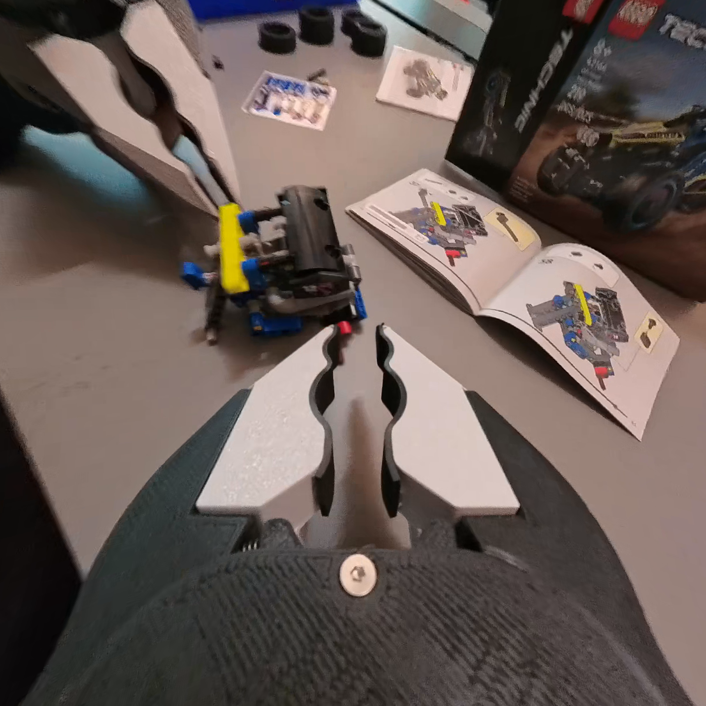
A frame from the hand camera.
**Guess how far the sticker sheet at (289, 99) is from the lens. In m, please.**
0.332 m

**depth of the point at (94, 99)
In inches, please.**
6.1 in

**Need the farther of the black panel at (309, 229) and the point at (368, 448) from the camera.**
The point at (368, 448)

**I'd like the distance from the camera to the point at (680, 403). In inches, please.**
8.3 in

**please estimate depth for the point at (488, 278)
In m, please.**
0.234 m

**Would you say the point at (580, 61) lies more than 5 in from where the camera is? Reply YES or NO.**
YES

